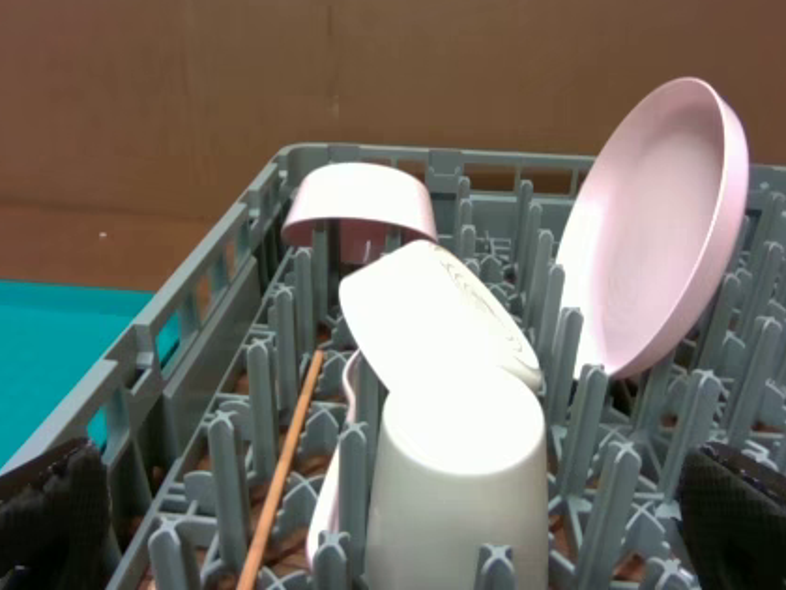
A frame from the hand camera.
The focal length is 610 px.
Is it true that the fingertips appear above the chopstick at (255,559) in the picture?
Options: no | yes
yes
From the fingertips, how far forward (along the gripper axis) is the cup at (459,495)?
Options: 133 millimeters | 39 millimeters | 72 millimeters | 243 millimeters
72 millimeters
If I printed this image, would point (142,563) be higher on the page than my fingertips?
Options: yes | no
no
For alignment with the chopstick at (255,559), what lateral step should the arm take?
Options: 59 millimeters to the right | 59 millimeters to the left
59 millimeters to the left
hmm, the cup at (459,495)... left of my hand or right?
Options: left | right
right
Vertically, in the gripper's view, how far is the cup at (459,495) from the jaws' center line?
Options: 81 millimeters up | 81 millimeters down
81 millimeters down
